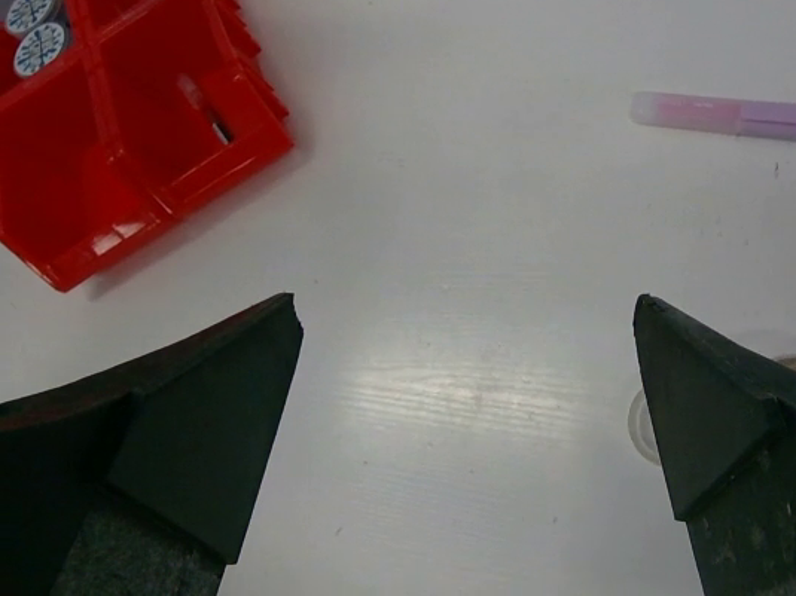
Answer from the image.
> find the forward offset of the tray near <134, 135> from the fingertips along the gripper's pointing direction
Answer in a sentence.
The forward distance from the fingertips along the tool axis to the tray near <134, 135> is 11.3 inches.
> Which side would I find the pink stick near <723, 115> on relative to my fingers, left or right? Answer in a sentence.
To center on the pink stick near <723, 115>, the arm must translate right.
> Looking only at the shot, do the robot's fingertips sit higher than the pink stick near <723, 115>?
No.
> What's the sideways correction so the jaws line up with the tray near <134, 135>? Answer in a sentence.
Relative to the jaws, the side-to-side position of the tray near <134, 135> is 11.3 inches to the left.
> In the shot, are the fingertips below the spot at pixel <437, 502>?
No.
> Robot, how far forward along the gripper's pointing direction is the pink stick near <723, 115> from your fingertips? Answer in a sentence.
In the pointing direction, the distance still to close between the jaws and the pink stick near <723, 115> is 9.3 inches.
